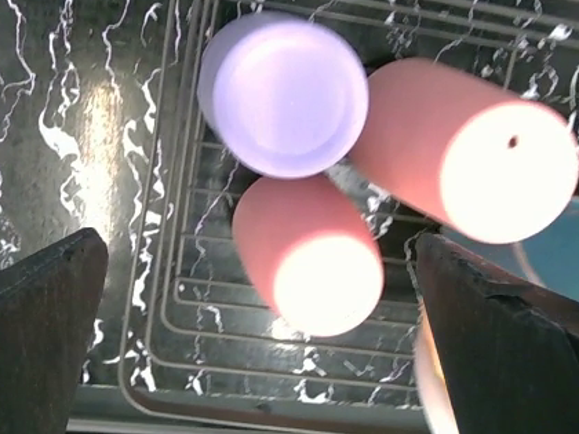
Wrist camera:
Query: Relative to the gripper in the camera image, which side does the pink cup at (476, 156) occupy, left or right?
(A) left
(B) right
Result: (B)
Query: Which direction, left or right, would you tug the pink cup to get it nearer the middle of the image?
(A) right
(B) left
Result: (B)
